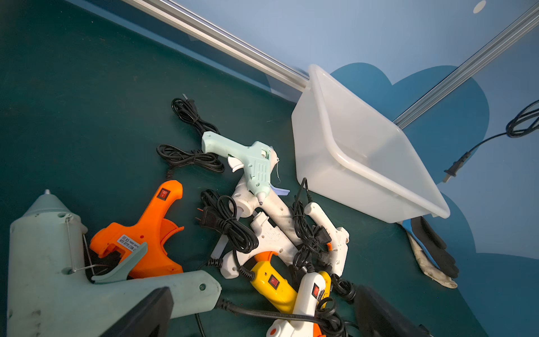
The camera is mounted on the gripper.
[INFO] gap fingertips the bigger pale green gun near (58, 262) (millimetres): 168
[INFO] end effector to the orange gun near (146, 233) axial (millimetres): 88
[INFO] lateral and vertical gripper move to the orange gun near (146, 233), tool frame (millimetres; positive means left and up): [125, -49]
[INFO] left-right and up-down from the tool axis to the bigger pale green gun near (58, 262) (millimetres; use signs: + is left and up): [161, -31]
